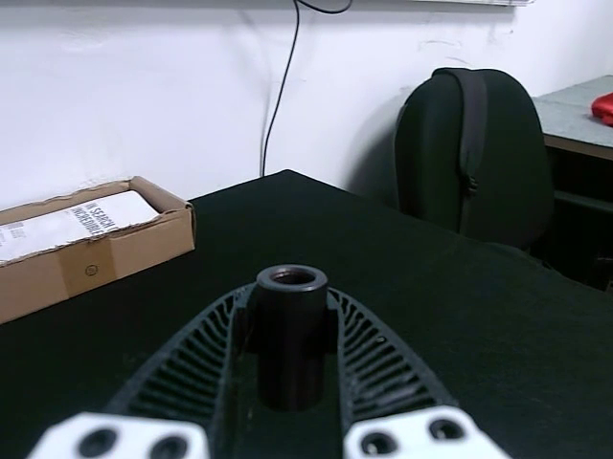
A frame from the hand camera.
how far is the spot at pixel (x=323, y=253) from the black chair at (x=474, y=152) in real life
A) 589 millimeters B) 1341 millimeters C) 390 millimeters D) 888 millimeters
-> C
What distance is there between the upright black sleeve at (x=289, y=335) and the spot at pixel (x=354, y=37)?
A) 209 millimeters B) 362 millimeters C) 1090 millimeters D) 628 millimeters
-> D
What's the camera-distance offset of the black chair at (x=474, y=152) beyond the upright black sleeve at (x=289, y=335)?
A) 201 millimeters B) 344 millimeters C) 589 millimeters
-> C
What depth does the camera see the spot at pixel (x=374, y=53) at?
A) 366 millimeters B) 696 millimeters C) 1324 millimeters
-> B
